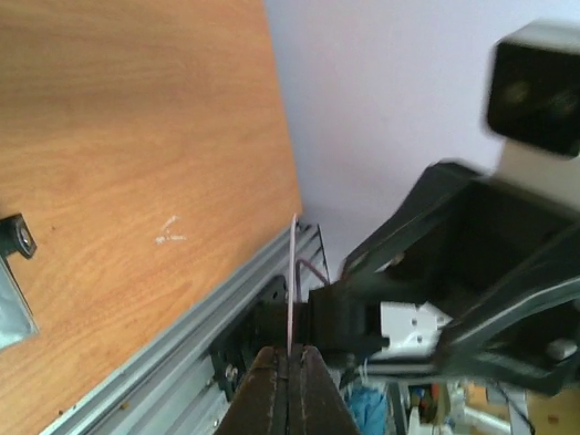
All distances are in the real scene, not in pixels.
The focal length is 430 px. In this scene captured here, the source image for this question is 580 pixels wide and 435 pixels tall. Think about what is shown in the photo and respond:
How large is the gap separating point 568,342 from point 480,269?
0.046 metres

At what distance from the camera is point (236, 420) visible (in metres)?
0.062

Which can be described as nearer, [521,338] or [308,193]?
[521,338]

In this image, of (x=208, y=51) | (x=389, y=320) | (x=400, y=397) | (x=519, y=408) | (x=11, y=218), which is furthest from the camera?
(x=400, y=397)

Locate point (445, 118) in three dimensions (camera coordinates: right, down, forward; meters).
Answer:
(0.244, -0.155, 0.679)

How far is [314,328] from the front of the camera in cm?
45.3

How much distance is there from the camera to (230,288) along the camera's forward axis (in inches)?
19.34

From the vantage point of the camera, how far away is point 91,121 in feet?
1.055

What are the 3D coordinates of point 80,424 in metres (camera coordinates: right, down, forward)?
(-0.142, 0.140, 0.289)

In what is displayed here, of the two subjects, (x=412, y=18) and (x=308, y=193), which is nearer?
(x=412, y=18)

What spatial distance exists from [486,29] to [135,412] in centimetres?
65.9

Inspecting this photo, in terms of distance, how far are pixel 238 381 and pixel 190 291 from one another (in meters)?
0.113

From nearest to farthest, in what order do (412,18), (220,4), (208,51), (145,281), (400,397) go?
(145,281), (208,51), (220,4), (412,18), (400,397)

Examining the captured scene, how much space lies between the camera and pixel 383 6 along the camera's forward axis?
2.170 ft

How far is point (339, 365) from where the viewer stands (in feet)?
1.427

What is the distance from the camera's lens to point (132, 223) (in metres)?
0.351

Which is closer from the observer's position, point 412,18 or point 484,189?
point 484,189

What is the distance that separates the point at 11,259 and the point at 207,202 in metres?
0.227

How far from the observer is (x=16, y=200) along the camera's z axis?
0.259 metres

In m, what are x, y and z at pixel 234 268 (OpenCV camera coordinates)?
(-0.065, 0.059, 0.504)

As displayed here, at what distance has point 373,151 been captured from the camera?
0.725 m

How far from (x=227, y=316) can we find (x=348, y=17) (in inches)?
19.57

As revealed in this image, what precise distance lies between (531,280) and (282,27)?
673 mm
